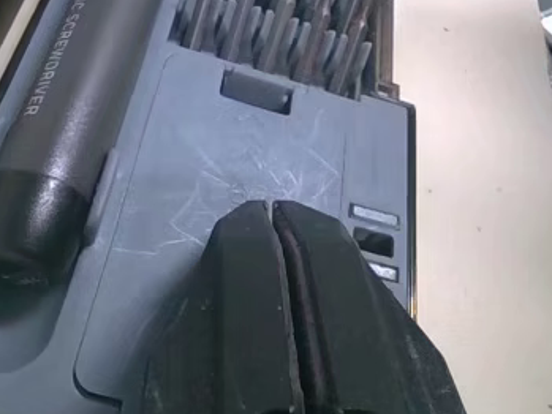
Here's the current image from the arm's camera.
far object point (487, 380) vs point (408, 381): point (487, 380)
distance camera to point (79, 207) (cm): 9
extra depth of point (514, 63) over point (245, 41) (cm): 5
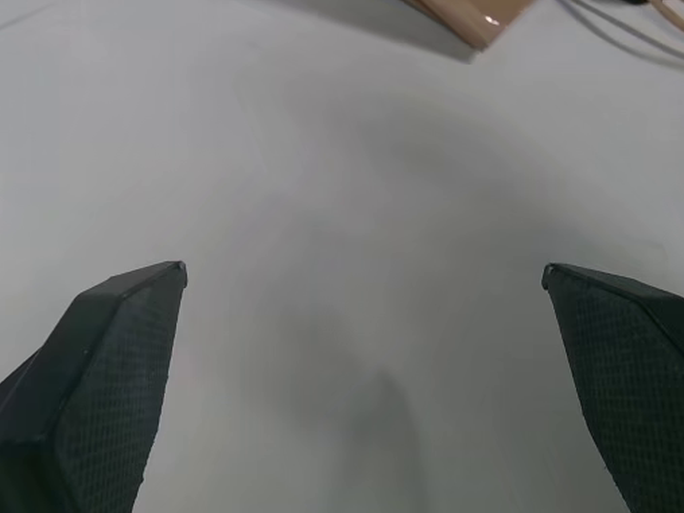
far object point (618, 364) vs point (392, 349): point (392, 349)
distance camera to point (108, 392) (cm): 7
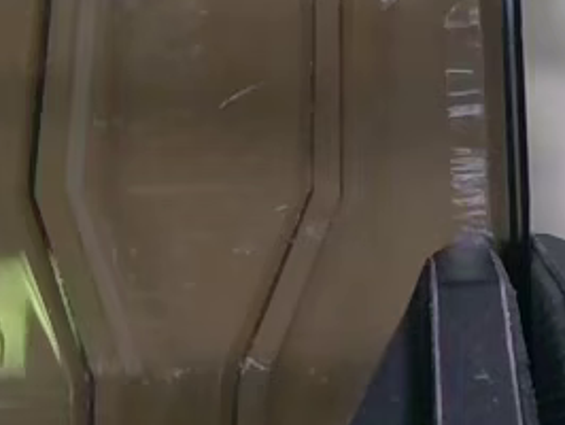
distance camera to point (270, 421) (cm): 10
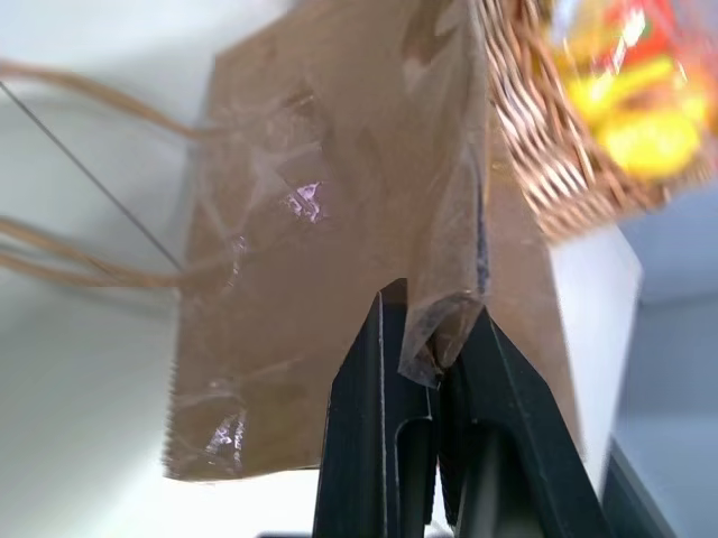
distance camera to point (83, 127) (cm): 19
